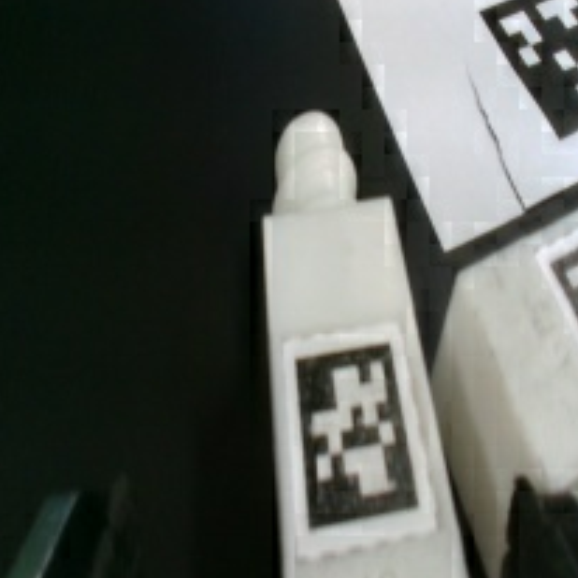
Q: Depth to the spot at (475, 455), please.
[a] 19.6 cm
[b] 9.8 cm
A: [b] 9.8 cm
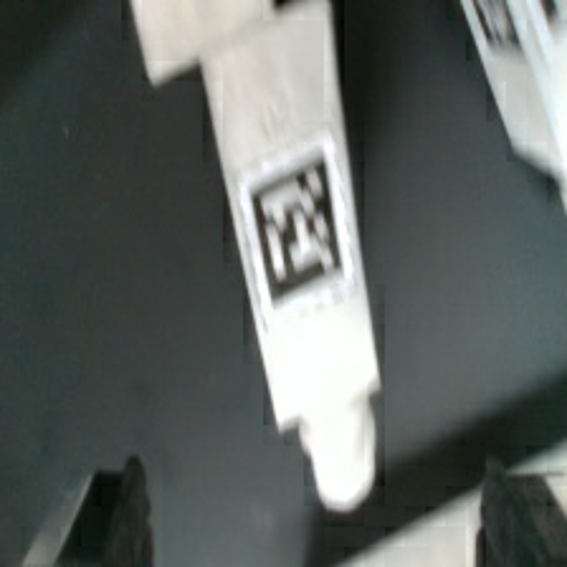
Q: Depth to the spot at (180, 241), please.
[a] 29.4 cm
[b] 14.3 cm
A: [b] 14.3 cm
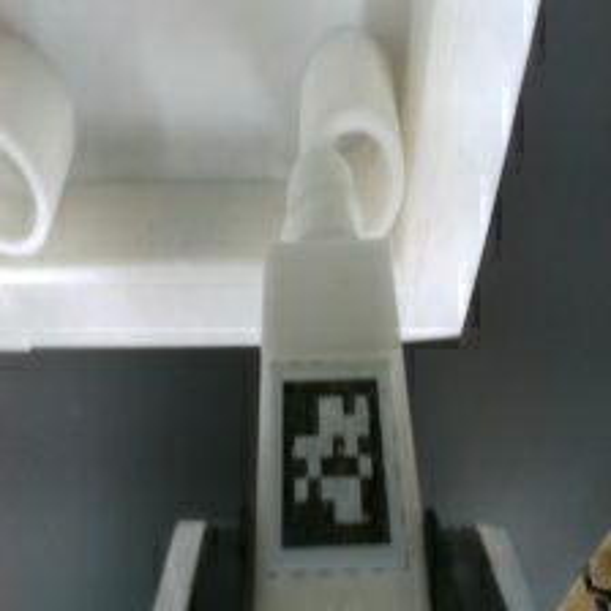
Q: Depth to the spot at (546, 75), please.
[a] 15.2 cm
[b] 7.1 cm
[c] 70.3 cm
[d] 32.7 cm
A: [a] 15.2 cm
